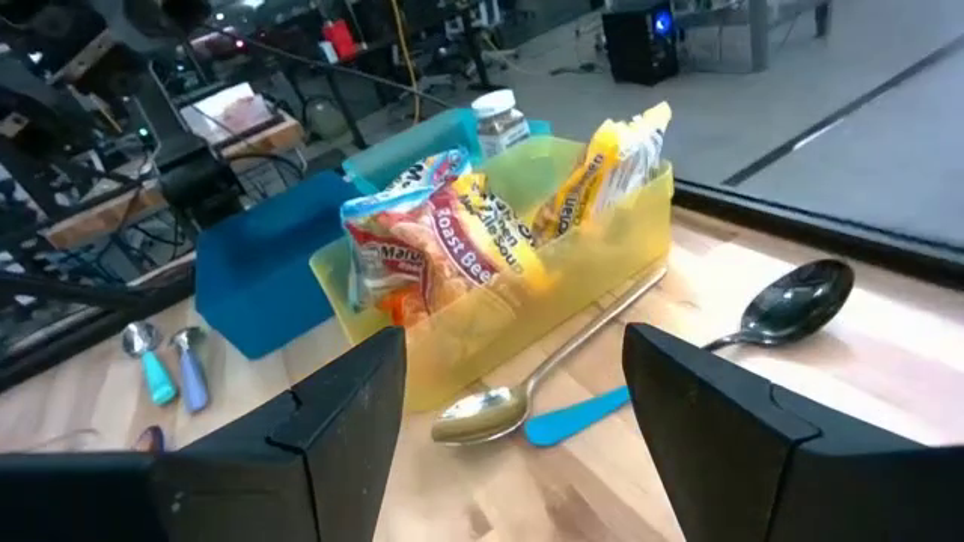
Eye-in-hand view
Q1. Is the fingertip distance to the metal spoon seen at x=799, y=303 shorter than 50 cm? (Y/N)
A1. Y.

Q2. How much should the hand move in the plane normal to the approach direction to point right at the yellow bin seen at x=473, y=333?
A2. Left by 1.5 cm; down by 9.2 cm.

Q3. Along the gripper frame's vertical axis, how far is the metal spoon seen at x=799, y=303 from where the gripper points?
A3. Down by 5.7 cm.

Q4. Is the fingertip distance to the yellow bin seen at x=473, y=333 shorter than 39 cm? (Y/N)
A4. Y.

